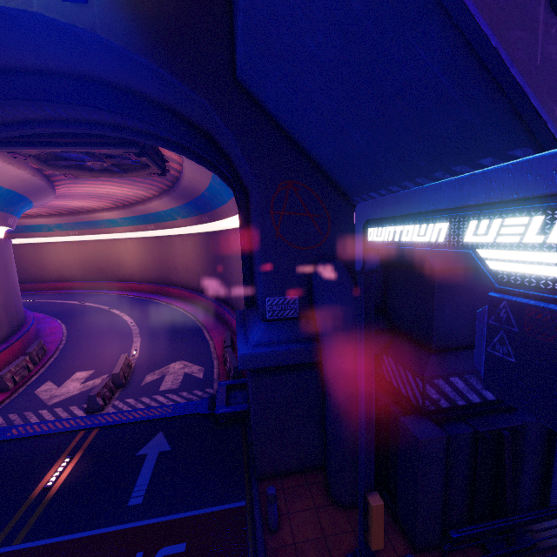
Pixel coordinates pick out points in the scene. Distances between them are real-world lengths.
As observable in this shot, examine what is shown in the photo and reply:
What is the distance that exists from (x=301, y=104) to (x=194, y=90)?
9.46 ft

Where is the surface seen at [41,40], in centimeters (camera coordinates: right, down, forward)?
(-581, -584, 683)

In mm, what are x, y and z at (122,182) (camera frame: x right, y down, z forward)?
(-13051, -8034, 23266)

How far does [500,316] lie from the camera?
1981 millimetres

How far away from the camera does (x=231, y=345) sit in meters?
16.5

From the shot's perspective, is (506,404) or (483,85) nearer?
(483,85)

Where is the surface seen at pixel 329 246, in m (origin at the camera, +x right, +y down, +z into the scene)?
(1.42, -0.89, 7.79)

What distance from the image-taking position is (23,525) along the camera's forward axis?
716cm

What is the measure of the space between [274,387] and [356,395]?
2.23 m

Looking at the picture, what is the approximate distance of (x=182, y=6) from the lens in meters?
6.40

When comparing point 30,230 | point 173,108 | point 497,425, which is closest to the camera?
point 497,425

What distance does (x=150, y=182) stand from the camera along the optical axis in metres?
23.1

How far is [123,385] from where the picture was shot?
13.7 metres

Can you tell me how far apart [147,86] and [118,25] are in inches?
62.8

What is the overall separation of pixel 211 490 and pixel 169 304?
2610 cm

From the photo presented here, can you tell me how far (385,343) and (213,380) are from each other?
31.2ft

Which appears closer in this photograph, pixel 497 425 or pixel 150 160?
pixel 497 425

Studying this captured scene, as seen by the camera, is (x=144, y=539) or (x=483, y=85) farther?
(x=144, y=539)

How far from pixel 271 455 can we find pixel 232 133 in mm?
8757

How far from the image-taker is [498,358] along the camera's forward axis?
6.64ft

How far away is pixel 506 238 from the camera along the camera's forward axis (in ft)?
6.45

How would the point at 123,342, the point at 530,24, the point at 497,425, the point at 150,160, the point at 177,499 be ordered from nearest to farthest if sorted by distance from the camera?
the point at 530,24, the point at 497,425, the point at 177,499, the point at 150,160, the point at 123,342

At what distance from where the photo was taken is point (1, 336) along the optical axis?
16.8 meters
